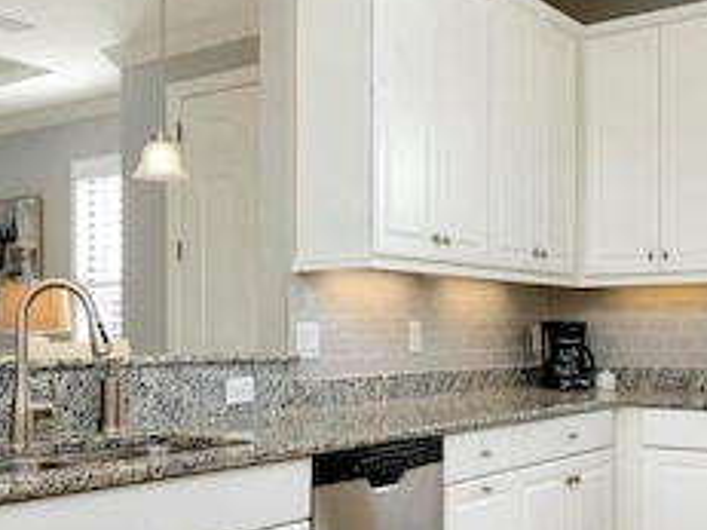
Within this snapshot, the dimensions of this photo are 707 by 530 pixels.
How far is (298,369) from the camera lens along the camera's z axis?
335 centimetres

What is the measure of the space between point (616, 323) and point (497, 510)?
1.73m

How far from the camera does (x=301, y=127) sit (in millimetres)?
3354

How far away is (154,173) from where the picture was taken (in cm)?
330

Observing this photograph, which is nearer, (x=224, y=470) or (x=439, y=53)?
(x=224, y=470)

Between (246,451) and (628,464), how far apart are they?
6.90ft

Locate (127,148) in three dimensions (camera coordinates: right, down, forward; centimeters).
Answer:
(-126, -64, 567)

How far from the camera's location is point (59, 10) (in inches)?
200

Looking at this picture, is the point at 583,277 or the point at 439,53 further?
the point at 583,277

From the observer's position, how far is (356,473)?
100 inches

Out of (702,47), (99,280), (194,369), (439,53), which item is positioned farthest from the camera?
(99,280)

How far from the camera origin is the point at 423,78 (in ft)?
11.2

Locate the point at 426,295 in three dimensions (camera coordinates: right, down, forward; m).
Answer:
(0.29, 0.13, 4.02)

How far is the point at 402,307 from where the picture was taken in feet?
12.7

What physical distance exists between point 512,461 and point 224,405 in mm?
940

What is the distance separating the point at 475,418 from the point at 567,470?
0.64 metres

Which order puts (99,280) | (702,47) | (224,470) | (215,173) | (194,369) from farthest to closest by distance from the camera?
(99,280) → (215,173) → (702,47) → (194,369) → (224,470)

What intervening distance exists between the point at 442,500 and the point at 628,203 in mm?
1894

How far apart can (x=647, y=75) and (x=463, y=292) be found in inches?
45.8

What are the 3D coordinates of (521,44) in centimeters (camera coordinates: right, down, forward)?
(64, -84, 396)

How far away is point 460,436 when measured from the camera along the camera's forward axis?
2.97 metres

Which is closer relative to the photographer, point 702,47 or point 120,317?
point 702,47

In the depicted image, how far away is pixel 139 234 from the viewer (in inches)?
221
